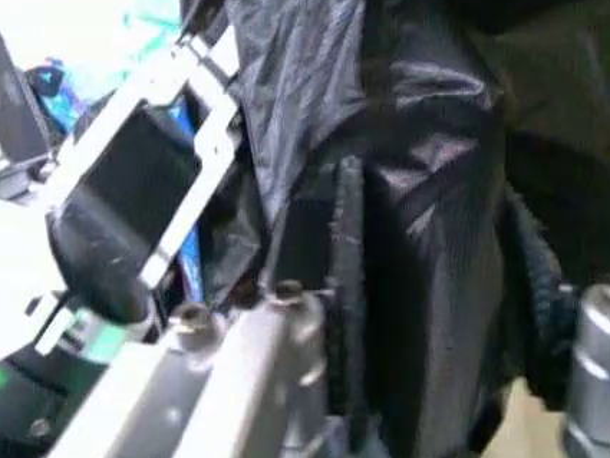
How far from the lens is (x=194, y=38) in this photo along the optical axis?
16.3 centimetres

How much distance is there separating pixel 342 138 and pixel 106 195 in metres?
0.07

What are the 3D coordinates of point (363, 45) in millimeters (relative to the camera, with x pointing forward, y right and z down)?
(119, 15, -36)

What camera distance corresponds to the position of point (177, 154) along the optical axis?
0.519 ft

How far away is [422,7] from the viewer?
117mm

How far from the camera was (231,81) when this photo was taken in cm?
15.8

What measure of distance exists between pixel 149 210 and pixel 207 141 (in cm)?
2.5

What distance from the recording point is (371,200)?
0.390 ft

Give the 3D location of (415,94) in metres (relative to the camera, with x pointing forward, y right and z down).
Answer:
(0.117, 0.029, -0.026)

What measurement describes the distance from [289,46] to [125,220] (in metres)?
0.06

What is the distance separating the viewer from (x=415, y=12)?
11.8cm

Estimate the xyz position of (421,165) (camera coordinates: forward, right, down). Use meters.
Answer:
(0.116, 0.030, -0.012)

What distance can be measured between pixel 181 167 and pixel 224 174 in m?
0.01

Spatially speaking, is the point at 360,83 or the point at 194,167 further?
the point at 194,167

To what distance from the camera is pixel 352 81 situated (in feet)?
0.39

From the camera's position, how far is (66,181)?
0.14 metres

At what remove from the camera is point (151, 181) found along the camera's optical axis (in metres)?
0.15

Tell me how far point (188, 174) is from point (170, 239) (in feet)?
0.06

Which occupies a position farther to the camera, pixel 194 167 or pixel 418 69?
pixel 194 167

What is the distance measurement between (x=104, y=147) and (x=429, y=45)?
9.8 cm
